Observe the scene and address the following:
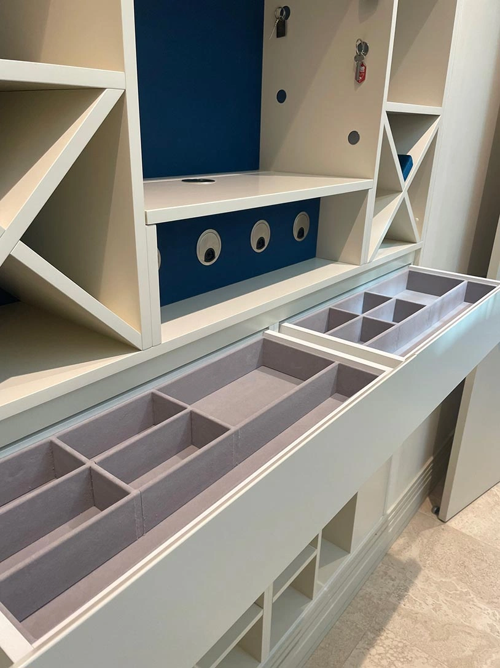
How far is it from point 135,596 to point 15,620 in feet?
0.40

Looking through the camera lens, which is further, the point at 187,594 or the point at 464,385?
the point at 464,385

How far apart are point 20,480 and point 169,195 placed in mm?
555

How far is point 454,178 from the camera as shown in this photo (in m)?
1.97

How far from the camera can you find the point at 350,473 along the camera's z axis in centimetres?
100

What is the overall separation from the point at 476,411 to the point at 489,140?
1172 millimetres

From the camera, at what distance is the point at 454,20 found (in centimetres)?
156

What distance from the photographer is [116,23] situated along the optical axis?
2.36ft

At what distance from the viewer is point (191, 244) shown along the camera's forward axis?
122 centimetres

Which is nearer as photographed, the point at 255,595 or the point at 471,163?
the point at 255,595

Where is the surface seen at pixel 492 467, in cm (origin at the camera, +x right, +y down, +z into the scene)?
(124, 68, 266)

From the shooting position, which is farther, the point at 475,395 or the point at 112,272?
the point at 475,395

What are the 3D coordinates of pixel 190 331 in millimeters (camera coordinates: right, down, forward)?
(-116, -4, 1014)

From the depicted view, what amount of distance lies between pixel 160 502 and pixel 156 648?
201 mm

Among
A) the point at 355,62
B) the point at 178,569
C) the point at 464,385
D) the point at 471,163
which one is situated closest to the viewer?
the point at 178,569

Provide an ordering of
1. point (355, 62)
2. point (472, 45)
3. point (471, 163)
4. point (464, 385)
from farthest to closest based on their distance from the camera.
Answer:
point (464, 385), point (471, 163), point (472, 45), point (355, 62)

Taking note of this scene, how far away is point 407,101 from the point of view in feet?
5.58

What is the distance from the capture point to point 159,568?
0.60 meters

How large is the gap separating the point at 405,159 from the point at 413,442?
129cm

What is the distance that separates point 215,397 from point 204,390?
0.03 metres

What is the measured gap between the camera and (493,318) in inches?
60.3

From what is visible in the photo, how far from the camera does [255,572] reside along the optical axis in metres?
0.79

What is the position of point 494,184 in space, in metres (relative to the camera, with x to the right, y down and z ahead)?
(1.13, -0.69, 2.41)
